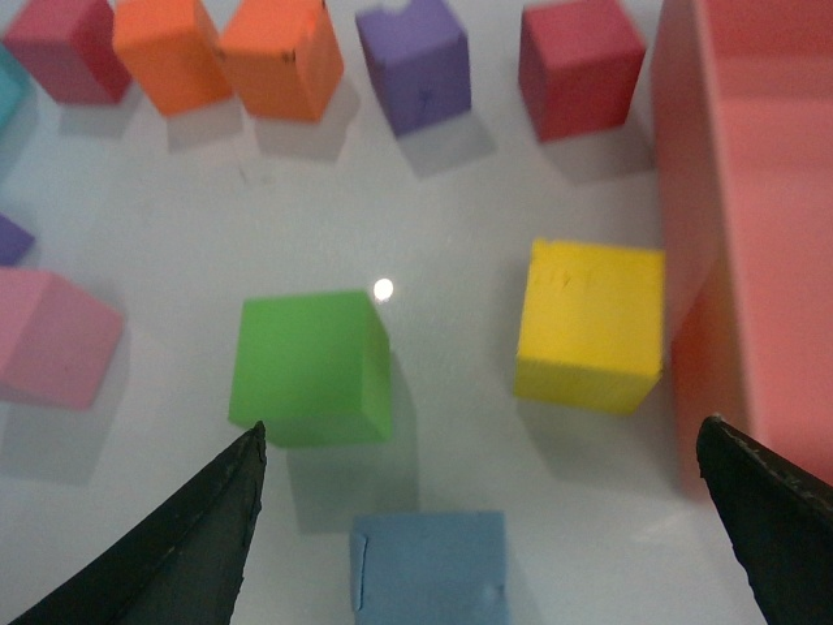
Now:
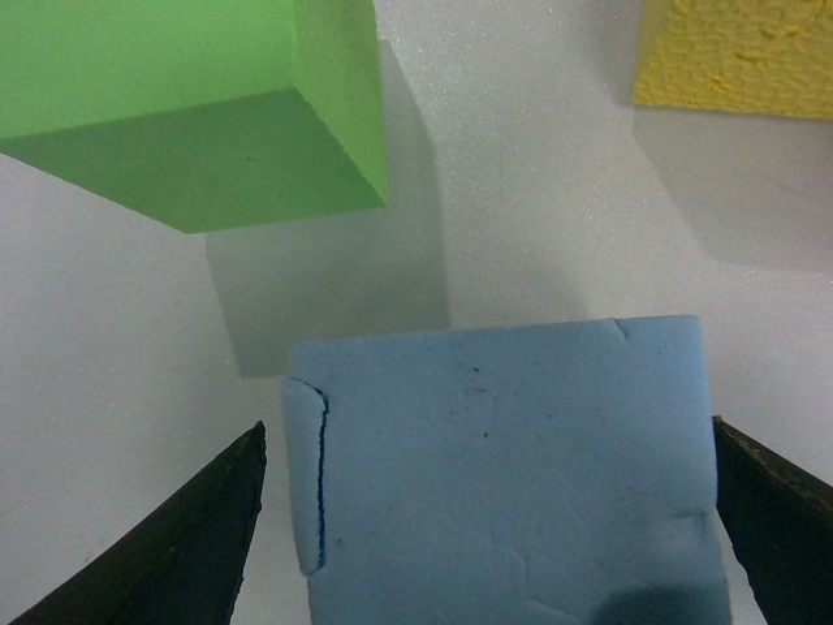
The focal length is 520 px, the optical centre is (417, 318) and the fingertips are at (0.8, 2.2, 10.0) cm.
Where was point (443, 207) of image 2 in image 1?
[418, 442]
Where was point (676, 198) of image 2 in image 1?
[536, 445]
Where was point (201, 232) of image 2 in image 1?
[286, 447]
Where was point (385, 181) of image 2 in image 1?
[389, 430]
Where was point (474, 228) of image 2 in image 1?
[434, 455]
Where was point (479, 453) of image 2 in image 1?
[423, 561]
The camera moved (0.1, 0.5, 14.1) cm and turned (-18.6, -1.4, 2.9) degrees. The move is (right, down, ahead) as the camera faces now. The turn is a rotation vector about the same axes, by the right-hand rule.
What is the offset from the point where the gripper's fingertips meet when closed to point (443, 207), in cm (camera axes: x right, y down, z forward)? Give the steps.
Same point in image 1: (418, 442)
Lens distortion: small
Corrected for the turn = (418, 442) rotated by (18.6, 1.4, -2.9) degrees = (433, 270)
Shift in y = 270 - 207 = 63 px
Pixels from centre = 270 - 318 = -48 px
Depth = (focal length · move down - pixels from centre · move ahead) / shift = (520 · 0.5 - (-48) · 14.1) / 63 = (260 - (-676.8)) / 63 = 936.8 / 63 = 14.9 cm
Right of the camera = (x - centre x) · depth / focal length = (443 - 417) · 14.9 / 520 = 0.7 cm
Down from the camera = (y - centre y) · depth / focal length = (207 - 318) · 14.9 / 520 = -3.2 cm
From the fingertips = (right, down, depth) - fingertips = (0.7, -3.2, 14.9) - (0.8, 2.2, 10.0) = (-0.1, -5.4, 4.9) cm
Would closing now pinch that exact spot? no
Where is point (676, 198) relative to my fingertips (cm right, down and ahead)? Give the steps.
Same point in image 1: (536, 445)
Lens distortion: small
Corrected for the turn = (536, 445) rotated by (18.6, 1.4, -2.9) degrees = (549, 268)
Shift in x = 549 - 676 = -127 px
Pixels from centre = 549 - 417 = 132 px
Depth = (focal length · move right - pixels from centre · move ahead) / shift = (520 · 0.1 - 132 · 14.1) / (-127) = (52 - 1861.2) / (-127) = -1809.2 / (-127) = 14.2 cm
Right of the camera = (x - centre x) · depth / focal length = (676 - 417) · 14.2 / 520 = 7.1 cm
Down from the camera = (y - centre y) · depth / focal length = (198 - 318) · 14.2 / 520 = -3.3 cm
From the fingertips = (right, down, depth) - fingertips = (7.1, -3.3, 14.2) - (0.8, 2.2, 10.0) = (6.3, -5.5, 4.2) cm
Would closing now pinch that exact spot? no
